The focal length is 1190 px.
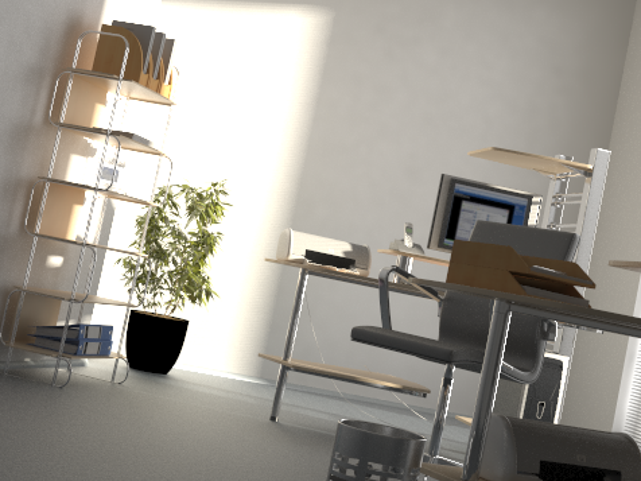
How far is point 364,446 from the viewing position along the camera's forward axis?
2662mm

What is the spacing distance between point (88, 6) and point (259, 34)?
5.83 feet

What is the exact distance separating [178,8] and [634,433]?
3.64 meters

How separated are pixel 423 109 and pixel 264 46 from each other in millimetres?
1068

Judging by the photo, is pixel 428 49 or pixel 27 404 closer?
pixel 27 404

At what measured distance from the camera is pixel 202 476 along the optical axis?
3.80 meters

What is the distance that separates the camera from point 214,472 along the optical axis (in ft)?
12.9

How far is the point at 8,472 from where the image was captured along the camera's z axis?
130 inches

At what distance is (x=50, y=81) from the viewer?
17.9 feet

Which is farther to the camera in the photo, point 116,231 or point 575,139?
point 575,139

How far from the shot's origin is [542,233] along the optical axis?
4615 mm

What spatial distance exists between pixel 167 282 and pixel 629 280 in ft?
8.85

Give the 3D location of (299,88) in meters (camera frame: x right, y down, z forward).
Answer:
(-0.13, -0.94, 7.32)

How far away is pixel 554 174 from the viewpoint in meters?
6.14

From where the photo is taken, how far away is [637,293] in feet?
22.6

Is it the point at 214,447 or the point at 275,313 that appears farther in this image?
the point at 275,313

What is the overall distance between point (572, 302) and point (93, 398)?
277 cm

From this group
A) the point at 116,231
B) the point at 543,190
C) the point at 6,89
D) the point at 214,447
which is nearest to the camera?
the point at 214,447

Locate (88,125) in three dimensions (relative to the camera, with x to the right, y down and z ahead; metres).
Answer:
(-1.10, -0.55, 5.74)

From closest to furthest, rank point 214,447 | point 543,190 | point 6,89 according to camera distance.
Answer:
1. point 214,447
2. point 6,89
3. point 543,190

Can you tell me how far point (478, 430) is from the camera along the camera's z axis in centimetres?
281

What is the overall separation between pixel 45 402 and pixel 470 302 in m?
1.71

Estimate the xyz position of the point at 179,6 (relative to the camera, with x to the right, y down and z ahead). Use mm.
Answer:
(-843, -1409, 7182)
